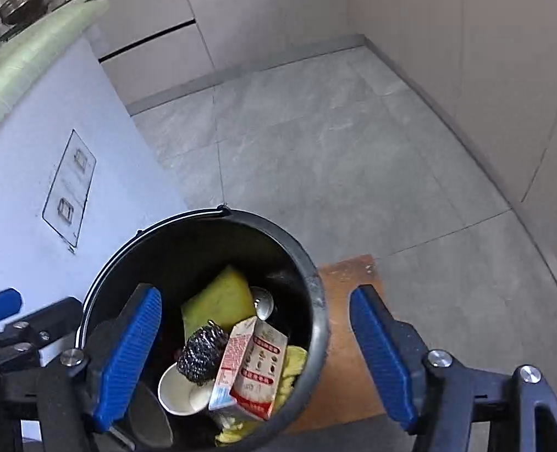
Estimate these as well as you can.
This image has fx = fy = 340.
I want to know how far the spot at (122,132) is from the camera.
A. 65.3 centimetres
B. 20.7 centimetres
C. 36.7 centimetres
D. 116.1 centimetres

A. 65.3 centimetres

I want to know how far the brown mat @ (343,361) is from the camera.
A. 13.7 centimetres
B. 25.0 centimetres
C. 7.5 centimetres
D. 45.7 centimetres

D. 45.7 centimetres

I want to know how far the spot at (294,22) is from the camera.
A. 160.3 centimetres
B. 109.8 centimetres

A. 160.3 centimetres

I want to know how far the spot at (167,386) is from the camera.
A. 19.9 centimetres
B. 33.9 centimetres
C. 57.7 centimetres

B. 33.9 centimetres

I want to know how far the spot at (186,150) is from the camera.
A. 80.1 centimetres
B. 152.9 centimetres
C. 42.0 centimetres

B. 152.9 centimetres

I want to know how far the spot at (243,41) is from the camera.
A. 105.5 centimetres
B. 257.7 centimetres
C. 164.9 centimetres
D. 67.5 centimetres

C. 164.9 centimetres

